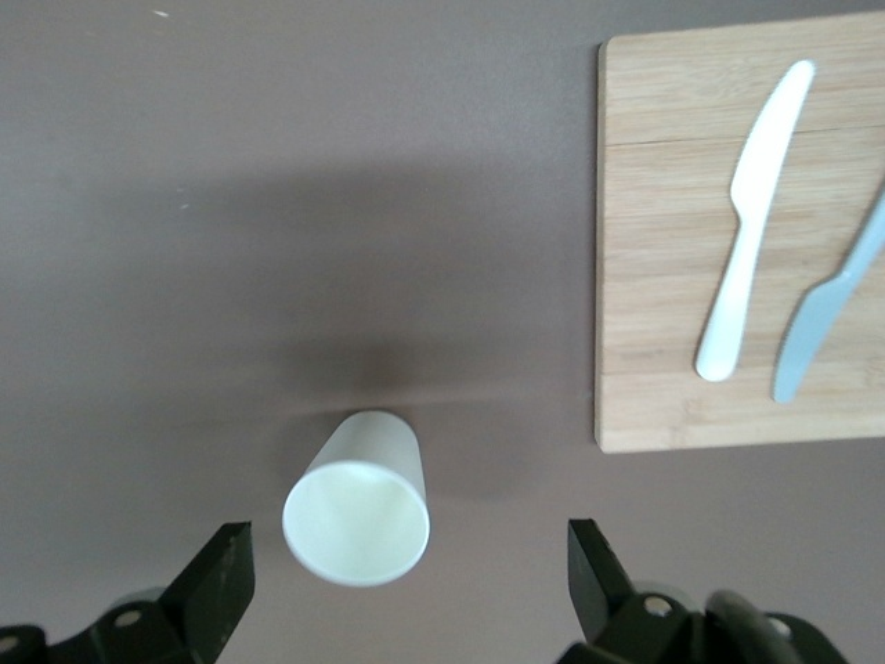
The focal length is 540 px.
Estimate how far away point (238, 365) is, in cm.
33.7
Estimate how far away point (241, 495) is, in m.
0.37
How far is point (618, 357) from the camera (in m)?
0.32
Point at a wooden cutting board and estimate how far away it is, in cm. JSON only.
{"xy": [683, 96], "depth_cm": 27.5}
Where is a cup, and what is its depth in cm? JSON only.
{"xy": [354, 512], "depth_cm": 32.4}
